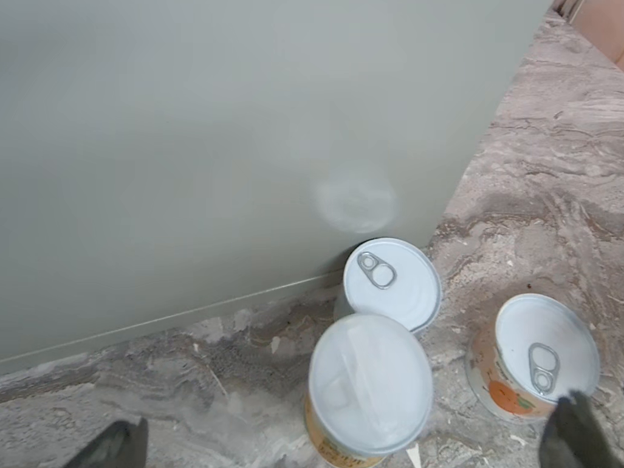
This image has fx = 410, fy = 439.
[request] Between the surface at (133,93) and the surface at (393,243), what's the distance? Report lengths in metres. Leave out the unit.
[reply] 0.219
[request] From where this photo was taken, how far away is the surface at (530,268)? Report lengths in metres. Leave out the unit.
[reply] 0.395
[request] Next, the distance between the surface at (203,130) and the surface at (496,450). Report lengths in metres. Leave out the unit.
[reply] 0.298
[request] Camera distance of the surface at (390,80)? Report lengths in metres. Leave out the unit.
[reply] 0.201
